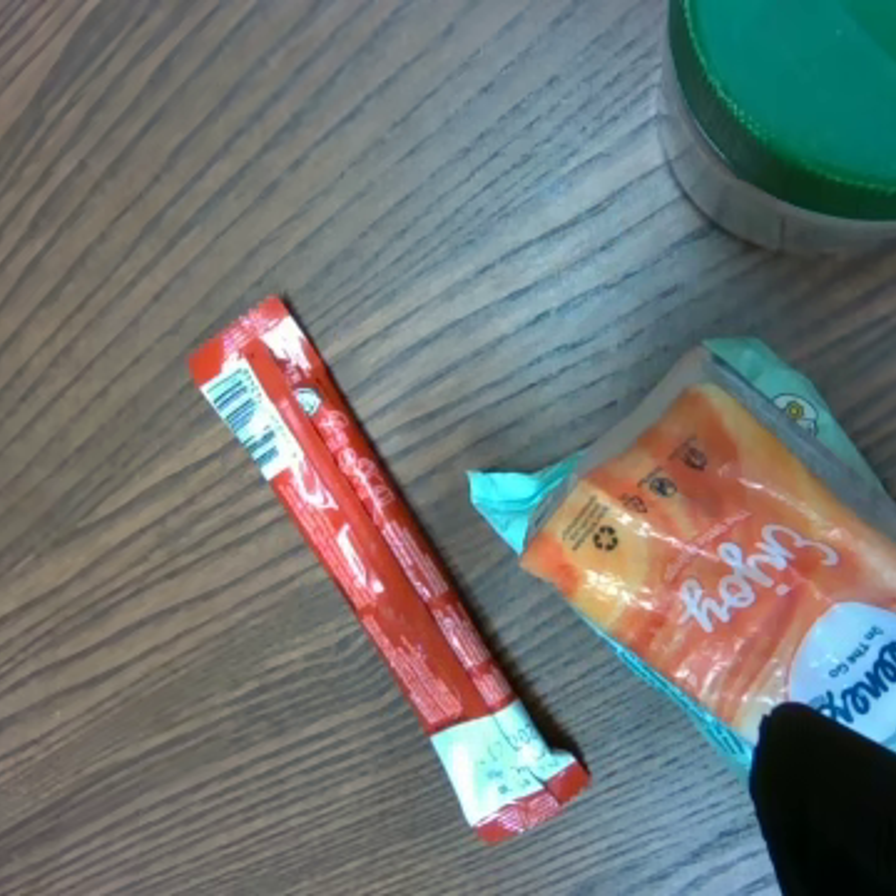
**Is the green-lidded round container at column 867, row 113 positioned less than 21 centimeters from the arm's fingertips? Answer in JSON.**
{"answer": true}

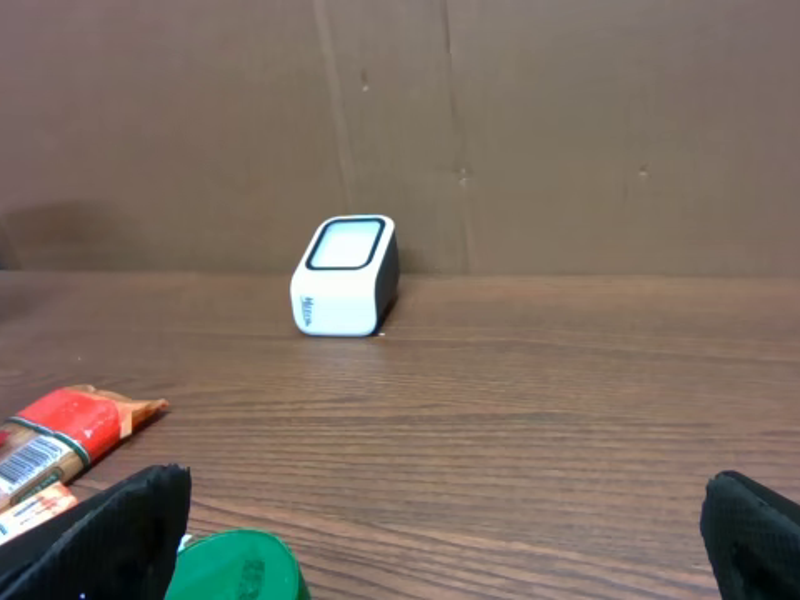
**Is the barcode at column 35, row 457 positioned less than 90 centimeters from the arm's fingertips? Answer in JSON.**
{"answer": true}

